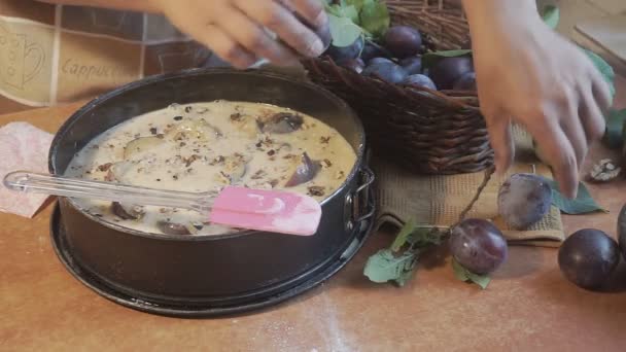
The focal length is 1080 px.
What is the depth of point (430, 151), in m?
1.01
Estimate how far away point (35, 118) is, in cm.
112.1
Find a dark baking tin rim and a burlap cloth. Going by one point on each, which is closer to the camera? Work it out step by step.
Dark baking tin rim: at (208, 310), depth: about 88.3 cm
Burlap cloth: at (457, 197), depth: about 99.9 cm
Depths: 88.3 < 99.9
Answer: dark baking tin rim
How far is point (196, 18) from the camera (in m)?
0.89
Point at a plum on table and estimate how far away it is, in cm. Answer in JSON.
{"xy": [588, 257], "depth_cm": 88.3}
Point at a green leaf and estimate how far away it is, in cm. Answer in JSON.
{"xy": [576, 203], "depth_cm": 99.0}
